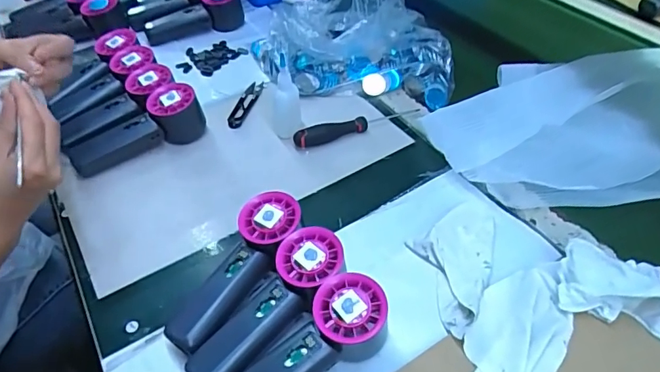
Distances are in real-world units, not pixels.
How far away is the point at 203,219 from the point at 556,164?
1.256 feet

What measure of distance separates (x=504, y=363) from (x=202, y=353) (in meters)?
0.237

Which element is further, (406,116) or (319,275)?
(406,116)

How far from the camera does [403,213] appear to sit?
0.504 metres

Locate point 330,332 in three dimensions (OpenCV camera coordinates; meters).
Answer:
(0.001, 0.110, 0.362)

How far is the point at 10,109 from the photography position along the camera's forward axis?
0.395 m

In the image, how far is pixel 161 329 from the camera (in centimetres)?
41.9

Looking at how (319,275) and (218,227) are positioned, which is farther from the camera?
(218,227)

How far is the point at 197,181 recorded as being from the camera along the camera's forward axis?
560mm

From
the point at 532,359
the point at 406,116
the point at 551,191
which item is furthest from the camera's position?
the point at 406,116

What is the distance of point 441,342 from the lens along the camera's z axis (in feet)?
1.298

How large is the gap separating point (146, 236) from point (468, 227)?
0.327 meters

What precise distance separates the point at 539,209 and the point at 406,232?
0.144 meters

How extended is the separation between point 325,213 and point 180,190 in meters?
0.173

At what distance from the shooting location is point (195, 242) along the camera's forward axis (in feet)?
1.598

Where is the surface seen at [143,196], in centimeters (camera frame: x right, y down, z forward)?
(-20.9, 1.2, 54.0)

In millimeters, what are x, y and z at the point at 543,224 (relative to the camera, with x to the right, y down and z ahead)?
(217, 39, 490)

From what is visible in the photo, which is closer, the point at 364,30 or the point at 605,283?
the point at 605,283

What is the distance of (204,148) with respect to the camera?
0.589 m

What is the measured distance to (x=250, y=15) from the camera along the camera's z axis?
0.834 meters

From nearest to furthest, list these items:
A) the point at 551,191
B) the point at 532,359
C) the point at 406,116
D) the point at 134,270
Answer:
1. the point at 532,359
2. the point at 134,270
3. the point at 551,191
4. the point at 406,116

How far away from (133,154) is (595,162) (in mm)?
524

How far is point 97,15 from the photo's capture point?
2.441 feet
